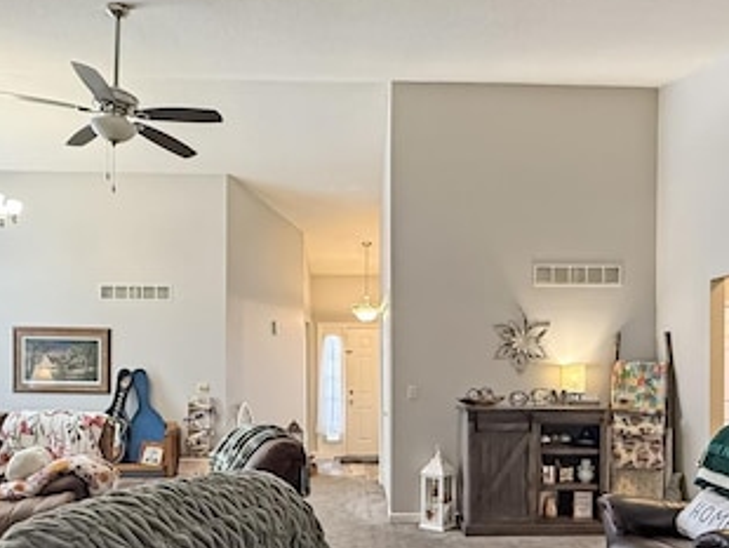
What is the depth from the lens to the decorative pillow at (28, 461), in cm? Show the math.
Edge pixels: (4, 478), (49, 452)
Real size across the view ≈ 38.3 cm
Apparent size = √((49 - 4)² + (478 - 452)²) = 52 px
Focal length ≈ 720 px
Depth = focal length × real size / apparent size = 720 × 38.3 / 52 = 530.3 cm
